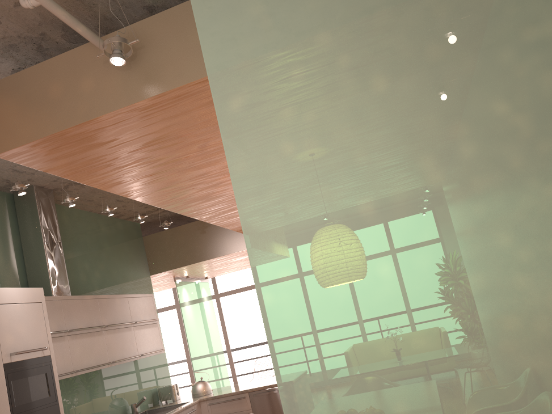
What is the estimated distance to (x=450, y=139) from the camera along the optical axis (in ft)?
3.43

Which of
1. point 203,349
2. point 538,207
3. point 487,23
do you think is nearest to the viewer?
point 538,207

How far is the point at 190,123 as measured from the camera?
114 inches

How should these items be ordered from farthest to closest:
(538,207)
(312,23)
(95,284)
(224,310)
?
(224,310) → (95,284) → (312,23) → (538,207)

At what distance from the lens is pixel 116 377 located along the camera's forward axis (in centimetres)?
561

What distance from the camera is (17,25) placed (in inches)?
106

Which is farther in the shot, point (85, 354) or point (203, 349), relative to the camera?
point (203, 349)

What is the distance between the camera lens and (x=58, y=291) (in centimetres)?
471

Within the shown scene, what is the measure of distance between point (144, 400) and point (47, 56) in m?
4.04

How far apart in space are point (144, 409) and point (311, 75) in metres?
5.79

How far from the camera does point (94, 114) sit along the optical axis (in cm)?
256

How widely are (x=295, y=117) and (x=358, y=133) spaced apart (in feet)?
0.49

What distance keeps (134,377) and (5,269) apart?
2171 mm

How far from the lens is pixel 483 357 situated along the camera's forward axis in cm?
96

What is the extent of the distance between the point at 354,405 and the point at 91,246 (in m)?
5.46

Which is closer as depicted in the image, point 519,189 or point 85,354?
point 519,189

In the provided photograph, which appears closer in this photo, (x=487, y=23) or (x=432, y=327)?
(x=432, y=327)

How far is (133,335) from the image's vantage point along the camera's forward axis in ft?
18.1

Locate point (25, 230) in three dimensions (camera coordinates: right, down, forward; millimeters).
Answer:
(-2409, 228, 4809)

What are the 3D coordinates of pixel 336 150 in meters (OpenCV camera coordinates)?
(0.13, -0.12, 1.10)

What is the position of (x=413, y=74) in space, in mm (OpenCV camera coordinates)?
(291, -278, 1086)

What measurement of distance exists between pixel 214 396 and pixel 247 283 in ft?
18.0

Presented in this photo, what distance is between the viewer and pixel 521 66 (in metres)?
1.03
